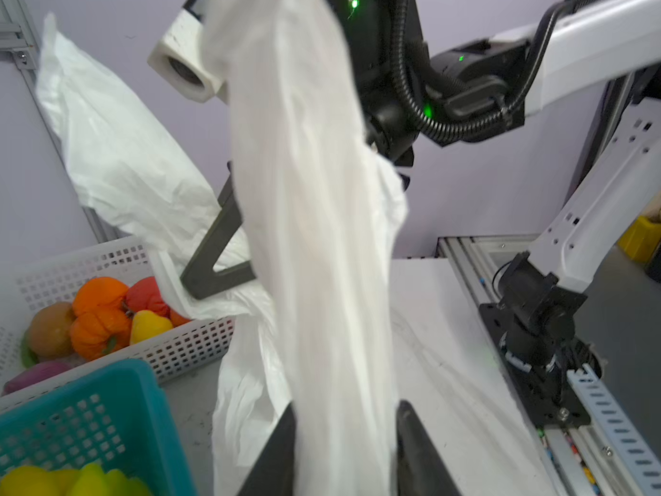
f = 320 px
Prompt: If I'm looking through this camera, how far away is the point at (528, 410) in millimeters?
Response: Estimated at 395 millimeters.

Prompt: How far are the point at (436, 412) and the point at (167, 163) from each other in millimeters?
Response: About 402 millimeters apart.

Prompt: Depth to the point at (167, 163), please. [millimeters]
Response: Looks like 150 millimeters.

Prompt: What distance separates the point at (84, 124) from the camera in millimeters?
Response: Estimated at 123 millimeters.

Prompt: nearer the camera? the point at (436, 412) or the point at (9, 311)
Response: the point at (436, 412)

Prompt: Find the depth of the point at (512, 329). [millimeters]
Response: Estimated at 441 millimeters.

Prompt: What distance separates the point at (654, 148) from the camera in millimeters?
Response: I'd say 277 millimeters.

